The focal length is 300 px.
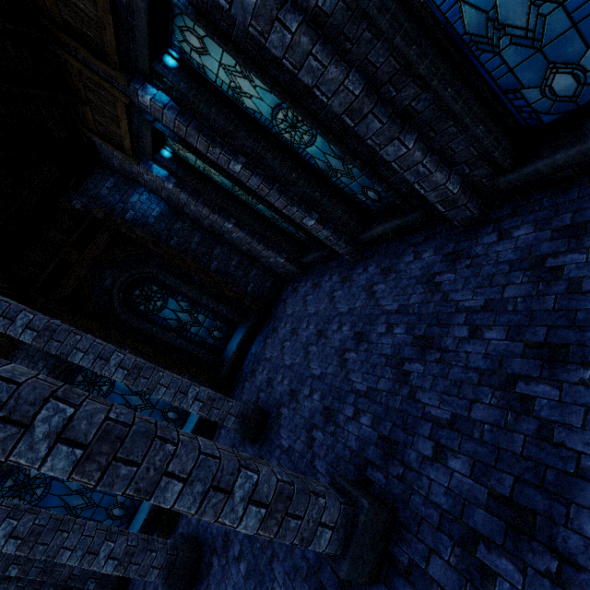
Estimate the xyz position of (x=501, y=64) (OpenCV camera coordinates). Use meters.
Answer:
(2.21, -2.46, 3.15)

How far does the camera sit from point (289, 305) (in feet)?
31.6

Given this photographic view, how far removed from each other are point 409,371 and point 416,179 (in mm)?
2791

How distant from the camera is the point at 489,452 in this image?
2.87 m

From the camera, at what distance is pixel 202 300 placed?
32.9 ft

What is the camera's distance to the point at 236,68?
15.2 feet

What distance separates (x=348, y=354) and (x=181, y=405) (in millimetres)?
3636

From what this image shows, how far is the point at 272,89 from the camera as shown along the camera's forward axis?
425 cm

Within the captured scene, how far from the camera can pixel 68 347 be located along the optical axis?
543 centimetres

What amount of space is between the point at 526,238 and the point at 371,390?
9.66 ft

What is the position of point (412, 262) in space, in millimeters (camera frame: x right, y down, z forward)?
(2173, -605, 5453)

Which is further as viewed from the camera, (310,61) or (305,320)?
(305,320)

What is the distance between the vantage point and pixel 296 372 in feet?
22.7

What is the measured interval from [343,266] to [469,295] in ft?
13.2

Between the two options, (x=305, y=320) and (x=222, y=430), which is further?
(x=222, y=430)

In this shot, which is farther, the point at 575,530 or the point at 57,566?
the point at 57,566

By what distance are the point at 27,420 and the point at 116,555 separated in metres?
5.41

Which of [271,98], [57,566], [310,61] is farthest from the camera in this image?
[57,566]

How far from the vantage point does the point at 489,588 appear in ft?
7.82

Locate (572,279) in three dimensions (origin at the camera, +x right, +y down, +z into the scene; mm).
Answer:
(2881, -158, 3068)

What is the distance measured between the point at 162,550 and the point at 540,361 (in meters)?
7.36

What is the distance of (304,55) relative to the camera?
3.47m

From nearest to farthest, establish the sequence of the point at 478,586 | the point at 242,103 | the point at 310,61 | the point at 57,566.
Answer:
1. the point at 478,586
2. the point at 310,61
3. the point at 242,103
4. the point at 57,566
